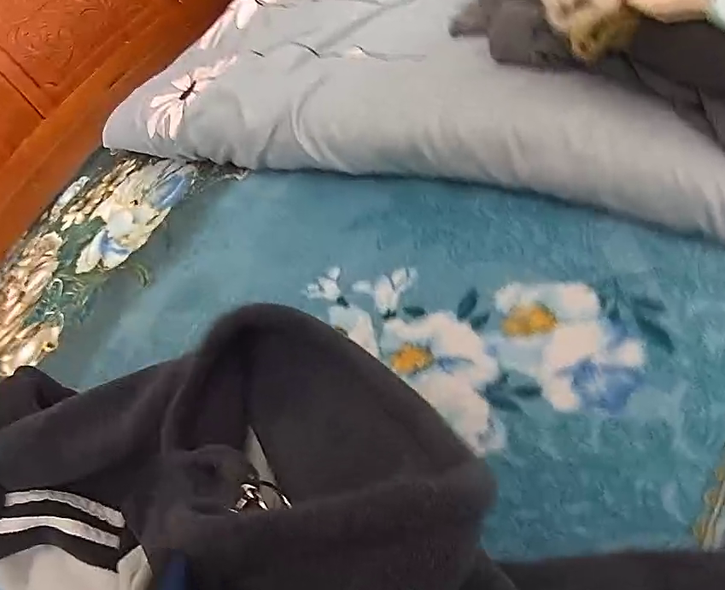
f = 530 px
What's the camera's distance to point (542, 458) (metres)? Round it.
About 0.23 m
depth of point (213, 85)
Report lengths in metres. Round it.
About 0.53 m
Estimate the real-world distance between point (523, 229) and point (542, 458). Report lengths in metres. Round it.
About 0.16 m
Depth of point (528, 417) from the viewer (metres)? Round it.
About 0.25 m
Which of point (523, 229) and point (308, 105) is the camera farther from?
Point (308, 105)
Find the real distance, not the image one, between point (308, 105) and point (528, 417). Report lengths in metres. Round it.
About 0.33 m
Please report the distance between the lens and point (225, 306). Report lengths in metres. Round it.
About 0.40 m
